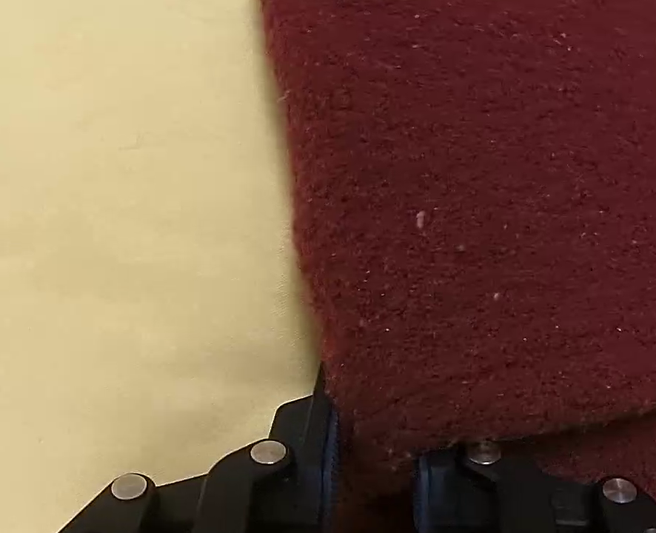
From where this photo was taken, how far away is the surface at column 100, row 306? Approx. 11.4 centimeters.
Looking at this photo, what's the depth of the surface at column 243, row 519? Approx. 6.4 centimeters.
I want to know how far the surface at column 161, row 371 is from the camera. Approx. 11.0 centimeters.
